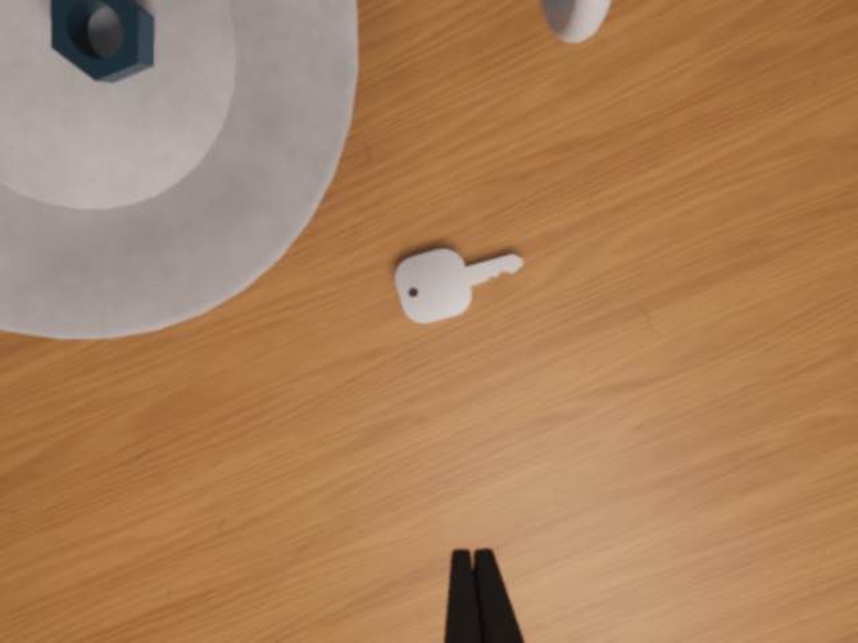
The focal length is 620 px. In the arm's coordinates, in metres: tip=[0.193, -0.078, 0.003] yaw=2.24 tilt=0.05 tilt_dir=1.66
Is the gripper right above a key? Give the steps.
Key: at (444, 281)
Where the gripper would land: (443, 393)
Gap right in the image ≈ 0.001 m
Gap up in the image ≈ 0.048 m
Image right, in the arm's axes = (cos(yaw), sin(yaw)) = (cos(2.24), sin(2.24)) = (-0.620, 0.784)
Image up, in the arm's axes = (-sin(yaw), cos(yaw)) = (-0.784, -0.620)
Move = gap right × image right + gap up × image up = 0.001 × (-0.620, 0.784) + 0.048 × (-0.784, -0.620) = (-0.038, -0.029) m
Target = tip + move = (0.193, -0.078) + (-0.038, -0.029) = (0.155, -0.107) m
Distance to move = √((-0.038)² + (-0.029)²) = 0.048 m
Lined up (within 0.02 m)? 0.048 ≥ 0.02, so no
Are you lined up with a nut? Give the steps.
Nut: at (82, 50)
Where the gripper would land: (443, 393)
Gap right in the image ≈ -0.112 m
Gap up in the image ≈ 0.129 m
Image right, in the arm's axes = (cos(yaw), sin(yaw)) = (cos(2.24), sin(2.24)) = (-0.620, 0.784)
Image up, in the arm's axes = (-sin(yaw), cos(yaw)) = (-0.784, -0.620)
Move = gap right × image right + gap up × image up = -0.112 × (-0.620, 0.784) + 0.129 × (-0.784, -0.620) = (-0.032, -0.168) m
Target = tip + move = (0.193, -0.078) + (-0.032, -0.168) = (0.161, -0.246) m
Distance to move = √((-0.032)² + (-0.168)²) = 0.171 m
Lined up (within 0.02 m)? 0.171 ≥ 0.02, so no
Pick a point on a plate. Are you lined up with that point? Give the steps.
Plate: at (164, 160)
Where the gripper would land: (443, 393)
Gap right in the image ≈ -0.097 m
Gap up in the image ≈ 0.096 m
Image right, in the arm's axes = (cos(yaw), sin(yaw)) = (cos(2.24), sin(2.24)) = (-0.620, 0.784)
Image up, in the arm's axes = (-sin(yaw), cos(yaw)) = (-0.784, -0.620)
Move = gap right × image right + gap up × image up = -0.097 × (-0.620, 0.784) + 0.096 × (-0.784, -0.620) = (-0.015, -0.136) m
Target = tip + move = (0.193, -0.078) + (-0.015, -0.136) = (0.178, -0.214) m
Distance to move = √((-0.015)² + (-0.136)²) = 0.137 m
Lined up (within 0.02 m)? 0.137 ≥ 0.02, so no
